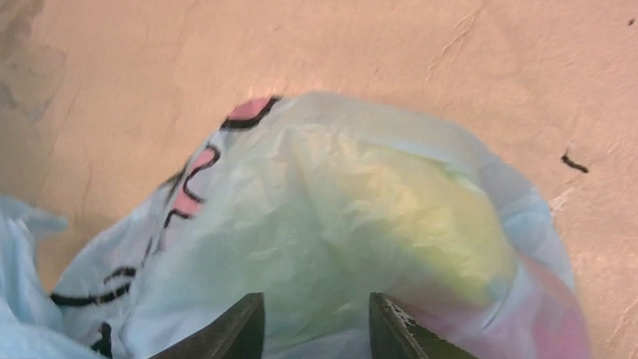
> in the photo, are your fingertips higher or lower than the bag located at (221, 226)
Lower.
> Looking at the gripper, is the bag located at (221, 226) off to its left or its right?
Left.
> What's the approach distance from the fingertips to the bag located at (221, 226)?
19 millimeters.
